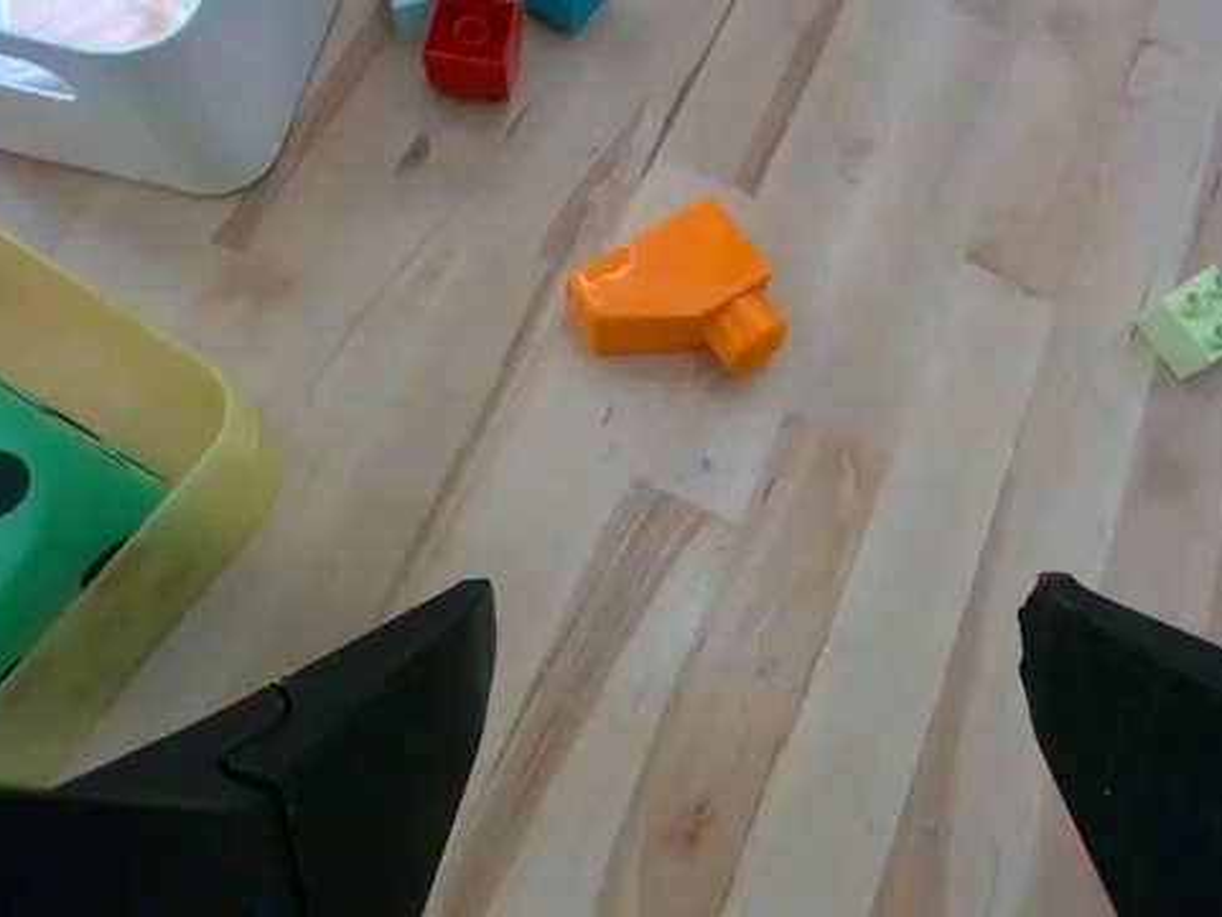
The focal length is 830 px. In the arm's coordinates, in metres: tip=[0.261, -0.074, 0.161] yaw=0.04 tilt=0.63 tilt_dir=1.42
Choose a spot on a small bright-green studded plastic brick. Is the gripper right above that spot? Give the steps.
Small bright-green studded plastic brick: at (1205, 319)
Spot straight below the gripper: (639, 662)
Error right in the picture ≈ 0.219 m
Error up in the picture ≈ 0.129 m
Picture right, in the arm's axes = (cos(yaw), sin(yaw)) = (cos(0.04), sin(0.04)) = (0.999, 0.040)
Picture up, in the arm's axes = (-sin(yaw), cos(yaw)) = (-0.040, 0.999)
Move = error right × picture right + error up × picture up = 0.219 × (0.999, 0.040) + 0.129 × (-0.040, 0.999) = (0.214, 0.138) m
New position = tip + move = (0.261, -0.074) + (0.214, 0.138) = (0.475, 0.064) m
Distance to move = √(0.214² + 0.138²) = 0.255 m
Lined up (within 0.02 m)? 0.255 ≥ 0.02, so no
